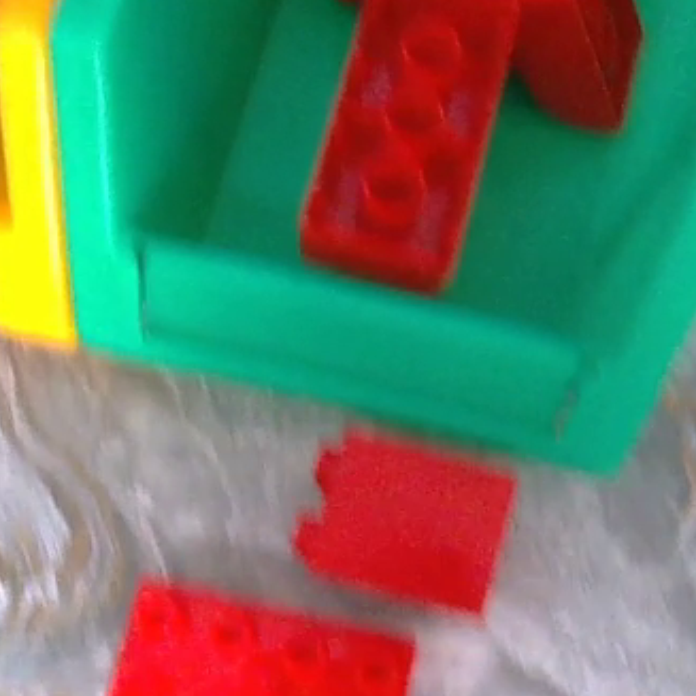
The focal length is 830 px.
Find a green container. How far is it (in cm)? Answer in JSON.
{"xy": [199, 50], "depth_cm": 17.9}
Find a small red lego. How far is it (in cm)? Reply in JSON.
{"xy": [386, 213], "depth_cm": 16.8}
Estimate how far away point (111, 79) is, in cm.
14.4
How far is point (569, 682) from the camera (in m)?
0.197
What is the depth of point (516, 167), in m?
0.217
